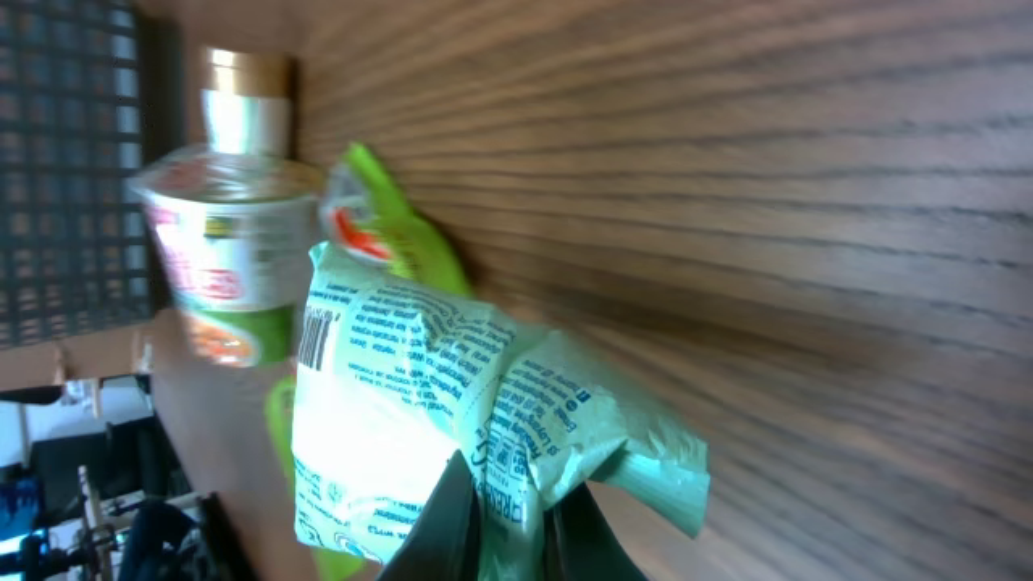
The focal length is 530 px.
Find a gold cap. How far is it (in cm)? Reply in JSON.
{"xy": [242, 73], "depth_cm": 31.5}
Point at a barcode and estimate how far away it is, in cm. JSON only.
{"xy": [325, 320], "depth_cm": 11.3}
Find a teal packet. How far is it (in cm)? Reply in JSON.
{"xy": [431, 378], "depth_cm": 9.5}
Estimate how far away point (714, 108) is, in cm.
14.2
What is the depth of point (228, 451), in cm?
54.3
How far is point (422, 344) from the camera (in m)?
0.10
